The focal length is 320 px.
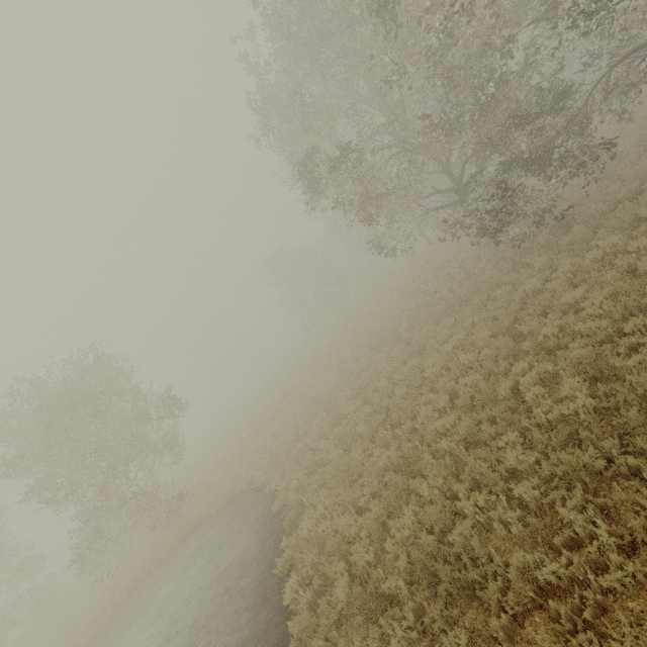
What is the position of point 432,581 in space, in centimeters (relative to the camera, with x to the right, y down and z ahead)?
(182, 433, 543)

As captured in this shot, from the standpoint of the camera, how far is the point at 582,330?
711 centimetres

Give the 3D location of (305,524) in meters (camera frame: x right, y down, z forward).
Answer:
(-0.47, 5.36, 8.65)

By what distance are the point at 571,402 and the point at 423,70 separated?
18.5 meters

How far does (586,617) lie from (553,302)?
7461 mm

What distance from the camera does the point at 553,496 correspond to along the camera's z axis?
5.09 meters

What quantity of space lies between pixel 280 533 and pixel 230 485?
671cm

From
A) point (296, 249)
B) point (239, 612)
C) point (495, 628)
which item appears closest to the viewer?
point (495, 628)

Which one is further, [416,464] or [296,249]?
[296,249]

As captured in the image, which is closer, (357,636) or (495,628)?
(495,628)

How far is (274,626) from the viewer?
7.32 m

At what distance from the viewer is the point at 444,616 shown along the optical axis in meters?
4.69

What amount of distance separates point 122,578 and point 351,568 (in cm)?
1685

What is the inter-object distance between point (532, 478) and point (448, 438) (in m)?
2.13

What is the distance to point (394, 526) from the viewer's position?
6719mm

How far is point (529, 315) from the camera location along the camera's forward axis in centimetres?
993

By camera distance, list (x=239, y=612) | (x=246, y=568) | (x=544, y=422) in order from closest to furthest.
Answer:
(x=544, y=422) → (x=239, y=612) → (x=246, y=568)

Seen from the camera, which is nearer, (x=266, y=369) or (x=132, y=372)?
(x=132, y=372)

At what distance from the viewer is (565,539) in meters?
4.56

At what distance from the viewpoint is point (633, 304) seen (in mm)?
6473

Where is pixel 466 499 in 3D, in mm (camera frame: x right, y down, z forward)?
(2594, 3199, 5867)
